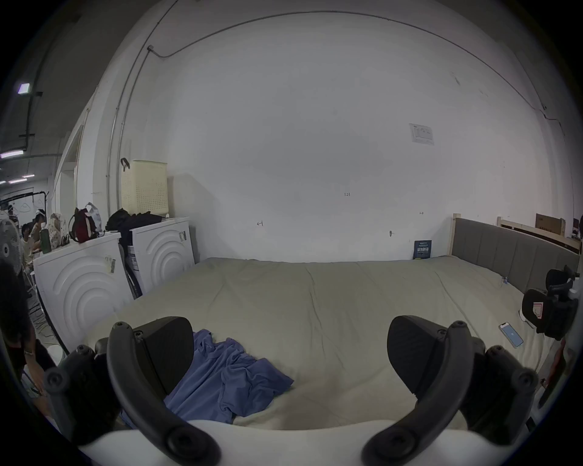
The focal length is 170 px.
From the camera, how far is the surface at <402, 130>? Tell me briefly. 98.4 centimeters or so.
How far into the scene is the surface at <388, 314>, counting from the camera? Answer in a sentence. It's 53.5 centimeters away.
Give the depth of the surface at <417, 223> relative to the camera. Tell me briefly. About 109.8 centimeters.
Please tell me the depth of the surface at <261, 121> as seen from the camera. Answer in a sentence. Its depth is about 113.5 centimeters.
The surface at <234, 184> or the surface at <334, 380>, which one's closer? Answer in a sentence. The surface at <334, 380> is nearer the lens.
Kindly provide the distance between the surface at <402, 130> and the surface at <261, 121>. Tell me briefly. Close to 108.8 centimeters.
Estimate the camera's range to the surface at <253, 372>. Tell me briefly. Depth: 32.9 centimeters.
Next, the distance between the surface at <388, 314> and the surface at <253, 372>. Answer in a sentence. My estimate is 50.2 centimeters.
